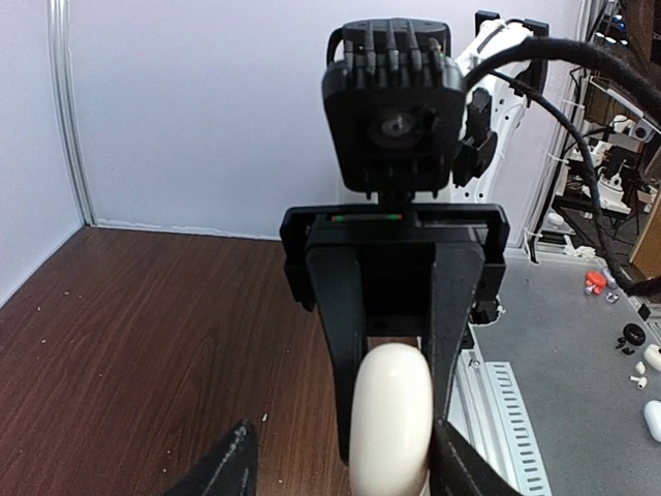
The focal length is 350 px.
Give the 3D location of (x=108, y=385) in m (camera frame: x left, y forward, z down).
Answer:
(0.283, 0.344, 0.157)

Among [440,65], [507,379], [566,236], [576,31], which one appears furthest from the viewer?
[566,236]

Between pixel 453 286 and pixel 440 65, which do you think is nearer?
pixel 440 65

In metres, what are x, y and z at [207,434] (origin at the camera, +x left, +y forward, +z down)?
(0.140, 0.318, 0.186)

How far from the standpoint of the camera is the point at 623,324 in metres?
0.491

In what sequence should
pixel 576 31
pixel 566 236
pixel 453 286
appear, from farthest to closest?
pixel 566 236 > pixel 576 31 > pixel 453 286

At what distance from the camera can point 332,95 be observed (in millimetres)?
76

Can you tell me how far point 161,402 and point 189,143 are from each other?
48.1 centimetres

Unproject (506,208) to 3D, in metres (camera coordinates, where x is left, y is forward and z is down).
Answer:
(-0.345, 0.654, -0.104)

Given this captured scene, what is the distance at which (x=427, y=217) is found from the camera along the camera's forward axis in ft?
0.475

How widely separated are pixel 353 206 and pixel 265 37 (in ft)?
1.684

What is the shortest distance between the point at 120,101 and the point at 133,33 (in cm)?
14.3

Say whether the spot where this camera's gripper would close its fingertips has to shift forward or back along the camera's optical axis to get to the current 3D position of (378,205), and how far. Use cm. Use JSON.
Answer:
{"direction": "forward", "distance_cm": 5.8}

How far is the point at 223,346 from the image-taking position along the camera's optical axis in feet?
1.389

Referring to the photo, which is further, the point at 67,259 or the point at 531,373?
the point at 67,259

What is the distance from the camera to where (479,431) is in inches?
13.36

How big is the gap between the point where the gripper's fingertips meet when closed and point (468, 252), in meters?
0.079

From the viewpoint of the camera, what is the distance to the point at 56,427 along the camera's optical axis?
279 millimetres

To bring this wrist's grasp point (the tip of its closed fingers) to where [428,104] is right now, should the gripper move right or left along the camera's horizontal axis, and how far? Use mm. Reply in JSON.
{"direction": "right", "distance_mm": 20}

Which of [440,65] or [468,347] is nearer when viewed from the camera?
[440,65]

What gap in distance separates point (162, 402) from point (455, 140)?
1.307 feet

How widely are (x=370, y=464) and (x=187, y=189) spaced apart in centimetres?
69.5

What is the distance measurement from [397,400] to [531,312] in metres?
0.537

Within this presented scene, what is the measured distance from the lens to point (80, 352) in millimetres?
374

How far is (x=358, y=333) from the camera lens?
0.388 feet

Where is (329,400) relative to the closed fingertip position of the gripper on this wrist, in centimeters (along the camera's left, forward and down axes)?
(1.1, 27.9, 10.8)

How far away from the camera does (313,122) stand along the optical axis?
581 mm
